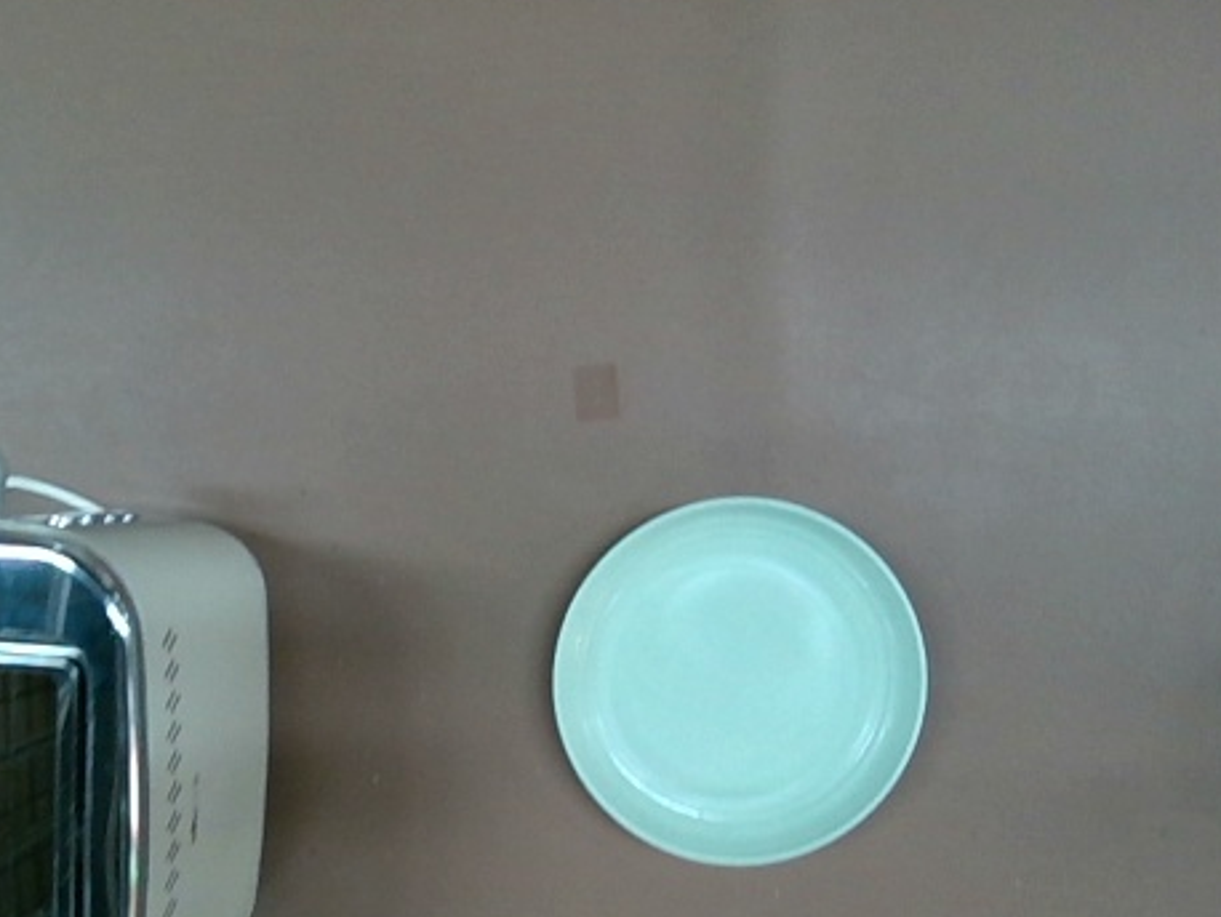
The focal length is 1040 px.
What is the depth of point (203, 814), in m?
0.473
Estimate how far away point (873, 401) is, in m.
0.560
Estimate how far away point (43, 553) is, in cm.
39.9
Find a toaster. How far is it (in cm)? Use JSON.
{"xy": [19, 702], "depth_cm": 42.6}
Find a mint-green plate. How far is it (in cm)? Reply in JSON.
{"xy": [737, 678], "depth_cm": 56.7}
